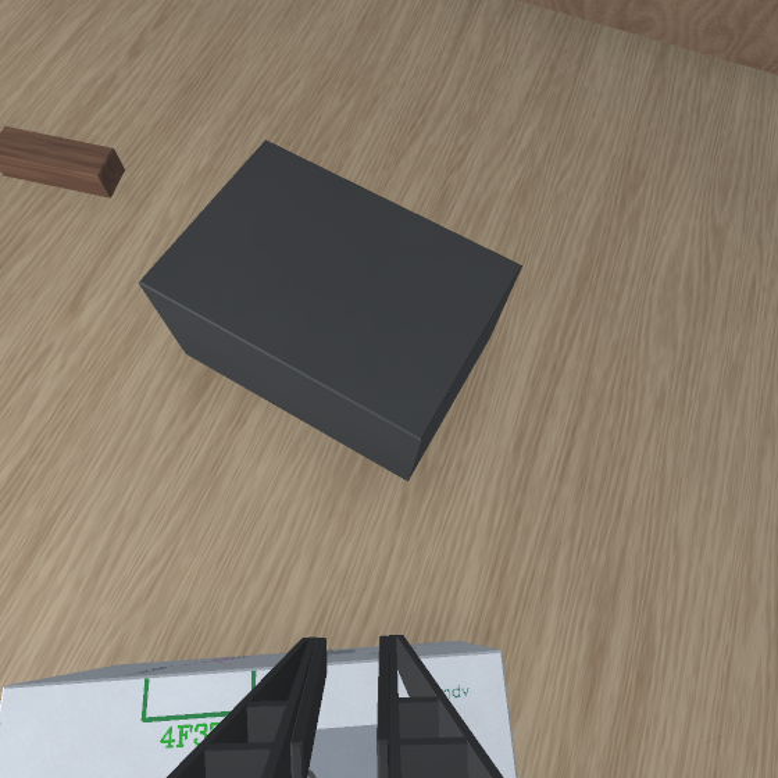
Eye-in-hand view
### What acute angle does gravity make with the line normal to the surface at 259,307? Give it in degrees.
0°

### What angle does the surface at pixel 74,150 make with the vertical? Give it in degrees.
90°

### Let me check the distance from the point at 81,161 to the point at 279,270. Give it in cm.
19 cm

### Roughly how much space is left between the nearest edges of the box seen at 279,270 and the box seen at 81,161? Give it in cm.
11 cm

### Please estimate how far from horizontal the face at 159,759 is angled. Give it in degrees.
0°

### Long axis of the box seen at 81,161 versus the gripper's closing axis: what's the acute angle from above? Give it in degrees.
14°

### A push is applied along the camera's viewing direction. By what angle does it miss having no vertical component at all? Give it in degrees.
68°

